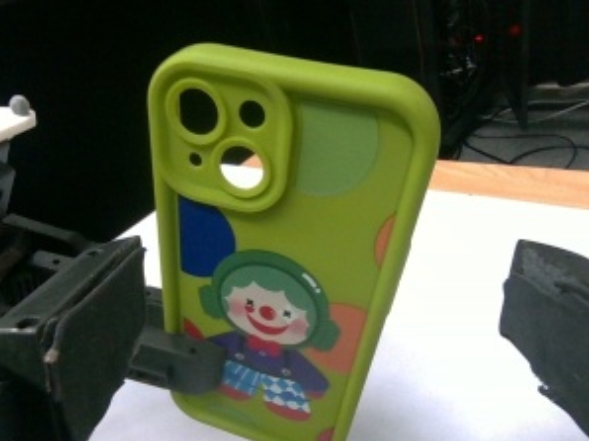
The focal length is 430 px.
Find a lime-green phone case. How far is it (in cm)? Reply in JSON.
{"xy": [285, 244], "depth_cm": 12.4}
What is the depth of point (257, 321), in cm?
14.3
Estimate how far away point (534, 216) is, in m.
0.376
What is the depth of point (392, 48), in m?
1.516
